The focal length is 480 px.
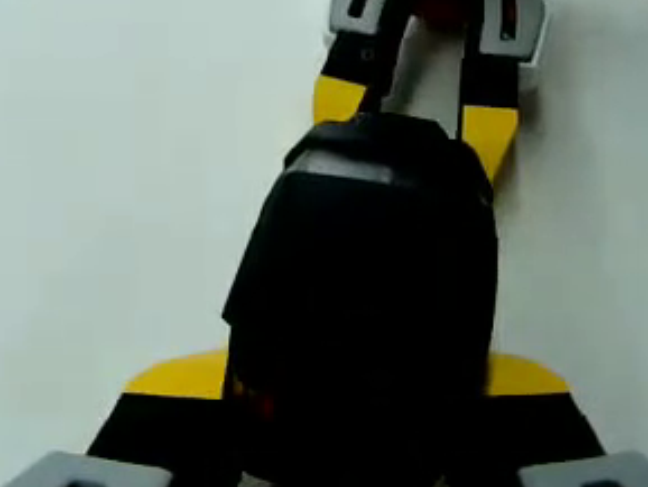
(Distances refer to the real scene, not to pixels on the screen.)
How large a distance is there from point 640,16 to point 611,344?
309mm

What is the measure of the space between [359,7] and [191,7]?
0.136 m

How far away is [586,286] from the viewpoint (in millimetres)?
162

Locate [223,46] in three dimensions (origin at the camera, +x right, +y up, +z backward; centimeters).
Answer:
(-5.7, 10.5, -23.7)

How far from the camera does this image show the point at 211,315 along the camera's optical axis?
0.154m

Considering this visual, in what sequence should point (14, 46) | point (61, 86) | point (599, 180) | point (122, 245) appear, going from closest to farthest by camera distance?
1. point (122, 245)
2. point (599, 180)
3. point (61, 86)
4. point (14, 46)

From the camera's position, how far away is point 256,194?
183 mm

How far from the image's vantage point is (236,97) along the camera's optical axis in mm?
214

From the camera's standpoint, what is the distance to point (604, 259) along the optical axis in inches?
6.65

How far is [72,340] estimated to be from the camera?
144mm

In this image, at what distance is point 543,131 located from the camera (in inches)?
8.26

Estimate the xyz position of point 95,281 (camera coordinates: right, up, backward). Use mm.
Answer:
(-82, -17, -158)

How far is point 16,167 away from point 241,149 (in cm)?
10.8

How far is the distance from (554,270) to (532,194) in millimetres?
38

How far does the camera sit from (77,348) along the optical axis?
5.62 inches

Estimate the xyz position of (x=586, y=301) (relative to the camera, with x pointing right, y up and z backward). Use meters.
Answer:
(0.097, -0.026, -0.158)

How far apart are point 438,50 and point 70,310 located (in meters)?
0.224

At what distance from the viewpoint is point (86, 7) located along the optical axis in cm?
26.1

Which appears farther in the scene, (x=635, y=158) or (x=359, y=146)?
(x=635, y=158)

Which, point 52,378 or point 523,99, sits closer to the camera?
point 52,378

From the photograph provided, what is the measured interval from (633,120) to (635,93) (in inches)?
1.21

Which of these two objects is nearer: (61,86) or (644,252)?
(644,252)

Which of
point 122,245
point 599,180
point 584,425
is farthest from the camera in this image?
point 599,180
